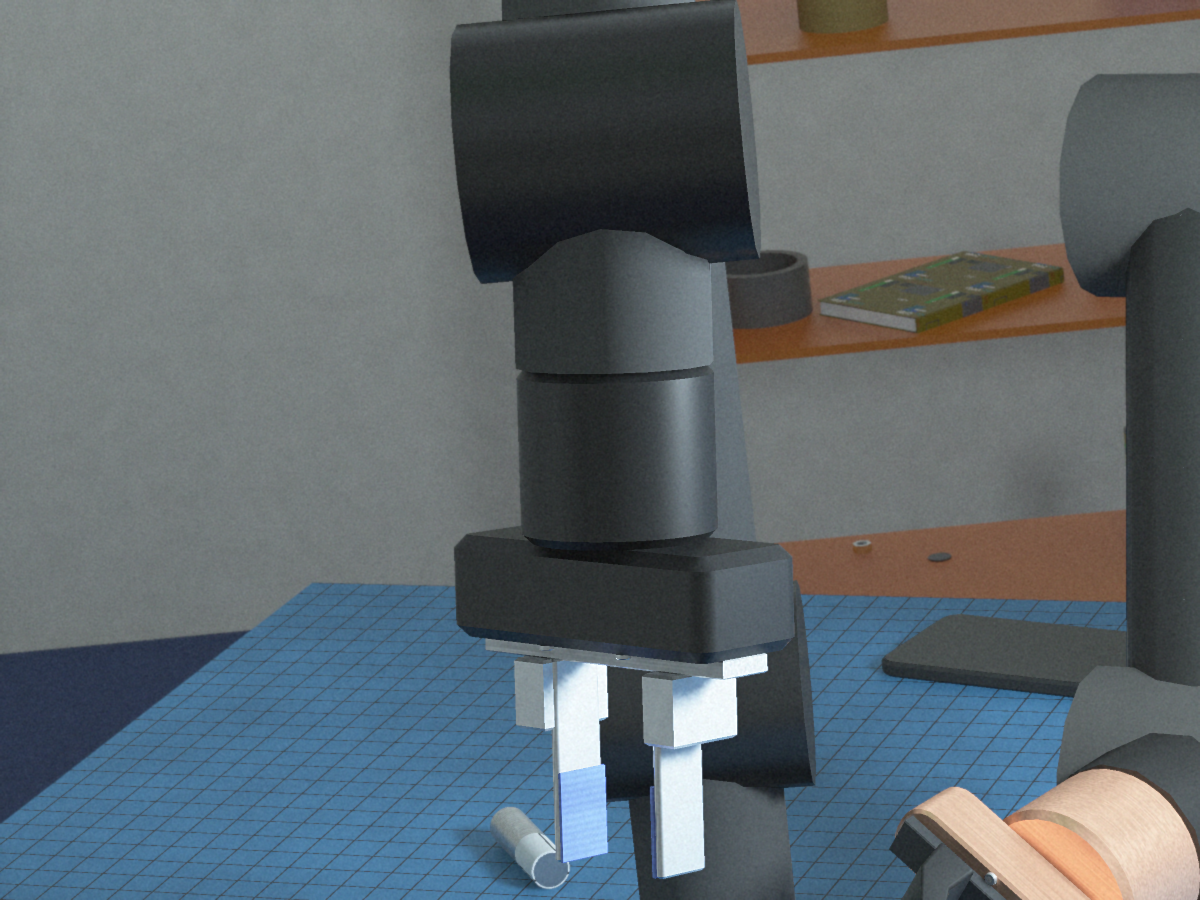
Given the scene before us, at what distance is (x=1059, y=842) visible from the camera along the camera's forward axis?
1727 mm

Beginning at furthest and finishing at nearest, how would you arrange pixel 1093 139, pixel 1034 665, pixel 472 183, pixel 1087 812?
pixel 1034 665 → pixel 1093 139 → pixel 1087 812 → pixel 472 183

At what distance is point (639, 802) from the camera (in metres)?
1.790

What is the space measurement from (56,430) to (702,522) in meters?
3.750

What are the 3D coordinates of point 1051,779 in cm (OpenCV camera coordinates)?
(21.2, 15.5, 213.8)

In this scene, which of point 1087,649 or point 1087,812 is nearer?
point 1087,812

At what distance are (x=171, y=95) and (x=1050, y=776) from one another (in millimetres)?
2986

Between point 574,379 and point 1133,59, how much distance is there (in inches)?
142.72

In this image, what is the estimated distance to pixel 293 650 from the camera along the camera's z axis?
8.003 feet

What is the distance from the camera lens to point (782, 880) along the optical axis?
5.908ft

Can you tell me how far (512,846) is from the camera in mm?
2097

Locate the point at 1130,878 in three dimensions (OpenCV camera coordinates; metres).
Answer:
(0.200, 0.161, 1.716)

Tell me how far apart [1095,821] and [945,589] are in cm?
246.4

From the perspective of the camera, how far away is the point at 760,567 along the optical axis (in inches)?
55.05

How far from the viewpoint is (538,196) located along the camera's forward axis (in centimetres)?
138.8

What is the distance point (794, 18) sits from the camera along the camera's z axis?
160.80 inches

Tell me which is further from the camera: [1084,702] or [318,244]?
[318,244]
